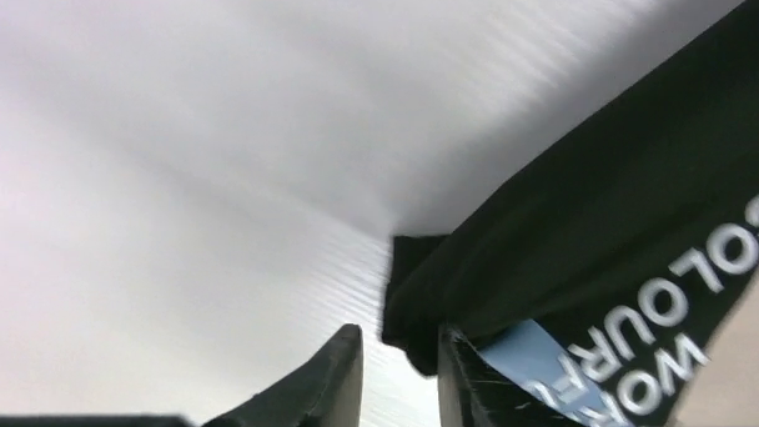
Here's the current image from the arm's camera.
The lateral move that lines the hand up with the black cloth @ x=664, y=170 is 7.6 centimetres to the right.
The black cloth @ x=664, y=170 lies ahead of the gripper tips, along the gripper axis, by 3.0 centimetres.
